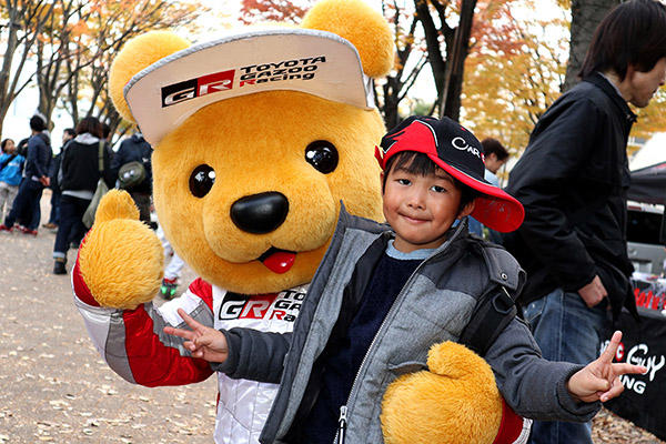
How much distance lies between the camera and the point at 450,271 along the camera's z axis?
1.81 metres

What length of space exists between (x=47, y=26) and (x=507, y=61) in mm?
9178

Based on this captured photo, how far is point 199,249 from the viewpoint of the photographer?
212 cm

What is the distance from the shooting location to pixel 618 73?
2.81 m

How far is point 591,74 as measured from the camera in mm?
2850

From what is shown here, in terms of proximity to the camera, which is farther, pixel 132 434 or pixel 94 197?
pixel 94 197

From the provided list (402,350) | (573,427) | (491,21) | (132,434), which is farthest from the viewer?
(491,21)

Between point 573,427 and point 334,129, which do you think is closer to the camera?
point 334,129

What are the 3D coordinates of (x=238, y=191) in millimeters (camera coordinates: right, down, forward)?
(-280, -90, 2020)

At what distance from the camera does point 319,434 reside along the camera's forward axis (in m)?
1.87

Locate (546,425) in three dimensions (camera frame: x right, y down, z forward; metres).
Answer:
(0.86, 0.82, 2.76)

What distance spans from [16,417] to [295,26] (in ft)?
10.6

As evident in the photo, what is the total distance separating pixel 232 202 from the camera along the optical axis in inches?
79.3

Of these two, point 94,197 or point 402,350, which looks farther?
point 94,197

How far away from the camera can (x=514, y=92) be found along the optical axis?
14.2m

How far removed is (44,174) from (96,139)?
276cm

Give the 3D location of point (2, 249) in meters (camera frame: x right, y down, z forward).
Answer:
(-4.89, 0.40, 10.14)

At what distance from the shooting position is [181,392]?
5148 millimetres

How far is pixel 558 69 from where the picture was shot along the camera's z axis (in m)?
13.3

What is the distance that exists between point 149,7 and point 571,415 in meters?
14.4

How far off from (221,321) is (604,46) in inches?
75.4

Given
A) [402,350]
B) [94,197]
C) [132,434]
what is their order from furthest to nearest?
[94,197] → [132,434] → [402,350]

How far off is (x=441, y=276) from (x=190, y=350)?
709 mm
